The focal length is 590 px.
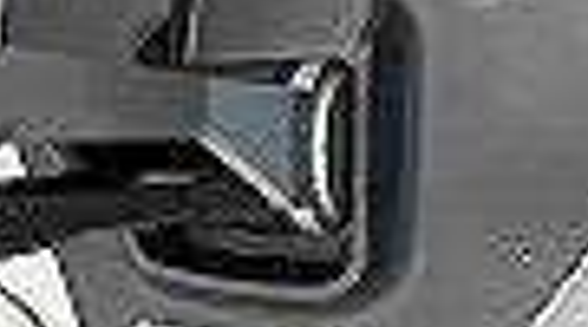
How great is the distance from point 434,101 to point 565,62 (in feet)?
0.283

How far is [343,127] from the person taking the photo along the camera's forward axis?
38.5 cm

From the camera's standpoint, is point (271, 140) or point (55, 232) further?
point (271, 140)

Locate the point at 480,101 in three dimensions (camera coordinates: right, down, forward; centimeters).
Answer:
(12.6, -4.2, 39.7)

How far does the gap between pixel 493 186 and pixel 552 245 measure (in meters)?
0.051

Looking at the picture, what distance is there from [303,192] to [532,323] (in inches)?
6.64

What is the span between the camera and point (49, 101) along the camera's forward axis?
0.706 ft

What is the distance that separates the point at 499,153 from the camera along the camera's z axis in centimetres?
38.9

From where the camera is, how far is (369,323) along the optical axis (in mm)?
418

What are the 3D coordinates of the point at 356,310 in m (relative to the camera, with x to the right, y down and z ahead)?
(0.045, 0.105, 0.423)

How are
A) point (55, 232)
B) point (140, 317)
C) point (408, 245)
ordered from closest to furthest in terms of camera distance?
1. point (55, 232)
2. point (408, 245)
3. point (140, 317)

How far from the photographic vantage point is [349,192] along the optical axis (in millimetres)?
393

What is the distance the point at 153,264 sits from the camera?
0.485m

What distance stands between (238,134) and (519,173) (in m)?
0.190

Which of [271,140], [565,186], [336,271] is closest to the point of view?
[271,140]

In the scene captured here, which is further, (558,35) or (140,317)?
(140,317)

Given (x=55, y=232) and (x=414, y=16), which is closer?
(x=55, y=232)

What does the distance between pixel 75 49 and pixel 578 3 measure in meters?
0.440

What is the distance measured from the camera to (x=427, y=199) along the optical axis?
0.403 m

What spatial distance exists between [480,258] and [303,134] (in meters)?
0.145

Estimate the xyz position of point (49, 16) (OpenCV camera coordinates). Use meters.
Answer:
(-0.246, -0.149, 0.597)

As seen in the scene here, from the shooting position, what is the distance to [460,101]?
0.402 metres

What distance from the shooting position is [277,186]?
0.339 metres
